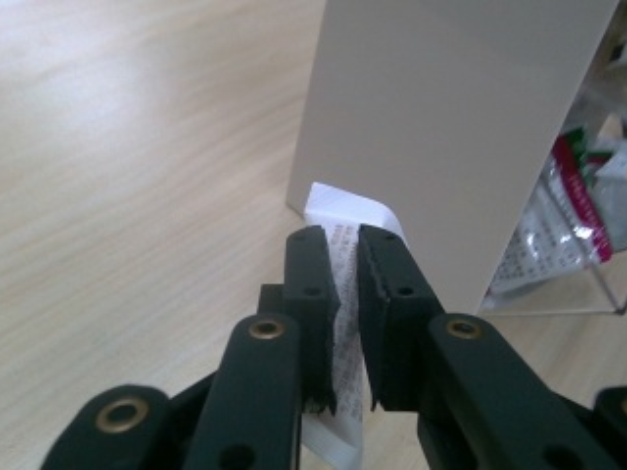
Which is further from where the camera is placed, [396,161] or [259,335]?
[396,161]

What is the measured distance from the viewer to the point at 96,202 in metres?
0.228

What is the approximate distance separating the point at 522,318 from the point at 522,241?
0.263 ft

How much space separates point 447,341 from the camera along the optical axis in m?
0.069

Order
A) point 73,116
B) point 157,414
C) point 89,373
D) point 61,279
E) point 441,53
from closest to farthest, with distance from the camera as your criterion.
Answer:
point 157,414 < point 441,53 < point 89,373 < point 61,279 < point 73,116

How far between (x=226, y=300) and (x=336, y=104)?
0.352 ft

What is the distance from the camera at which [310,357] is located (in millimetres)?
80

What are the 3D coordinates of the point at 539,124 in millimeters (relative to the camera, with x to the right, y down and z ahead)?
(70, -34, 134)

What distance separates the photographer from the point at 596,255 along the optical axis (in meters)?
0.177

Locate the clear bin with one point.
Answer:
[612, 224]

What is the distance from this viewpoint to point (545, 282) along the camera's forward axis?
0.203 m

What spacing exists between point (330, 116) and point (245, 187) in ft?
0.267

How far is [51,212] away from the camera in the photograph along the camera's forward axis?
21.9 centimetres

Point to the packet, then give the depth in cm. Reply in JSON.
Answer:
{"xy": [345, 284], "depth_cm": 10.4}

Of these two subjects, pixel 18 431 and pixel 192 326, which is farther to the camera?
pixel 192 326

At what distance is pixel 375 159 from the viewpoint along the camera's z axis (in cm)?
19.0

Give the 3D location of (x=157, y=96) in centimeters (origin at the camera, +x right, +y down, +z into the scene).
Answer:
(-10.7, -9.5, 28.8)

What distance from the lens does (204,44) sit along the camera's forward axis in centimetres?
33.6

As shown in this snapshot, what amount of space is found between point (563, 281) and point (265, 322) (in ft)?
0.547
